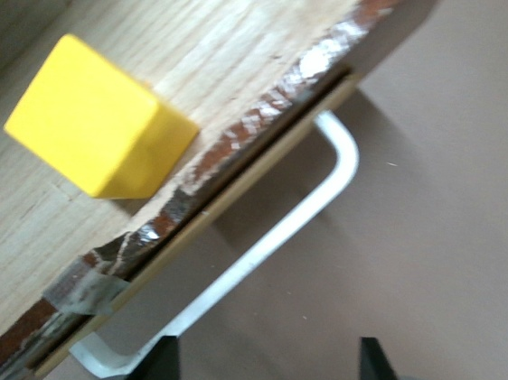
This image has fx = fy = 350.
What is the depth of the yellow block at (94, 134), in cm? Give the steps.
Real size ≈ 5.0 cm
Opposite edges: (65, 176), (134, 78)
Apparent size = √((134 − 65)² + (176 − 78)²) = 120 px
Depth = focal length × real size / apparent size = 350 × 5.0 / 120 = 14.6 cm
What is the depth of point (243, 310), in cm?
31.5
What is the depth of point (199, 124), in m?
0.19
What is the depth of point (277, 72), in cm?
18.5
